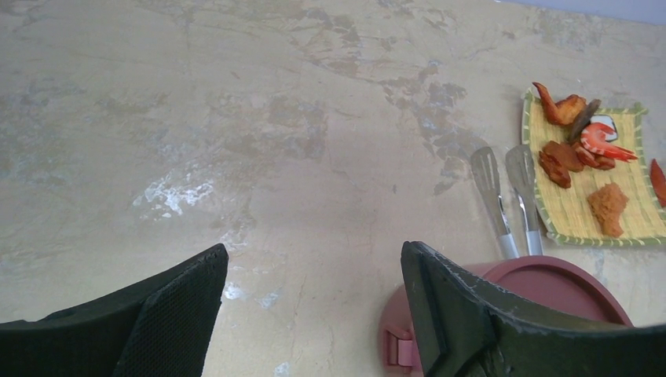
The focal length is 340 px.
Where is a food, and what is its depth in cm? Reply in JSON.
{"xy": [606, 200], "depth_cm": 43.9}
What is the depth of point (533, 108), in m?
0.476
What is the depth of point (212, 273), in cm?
12.5
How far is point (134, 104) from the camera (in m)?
0.373
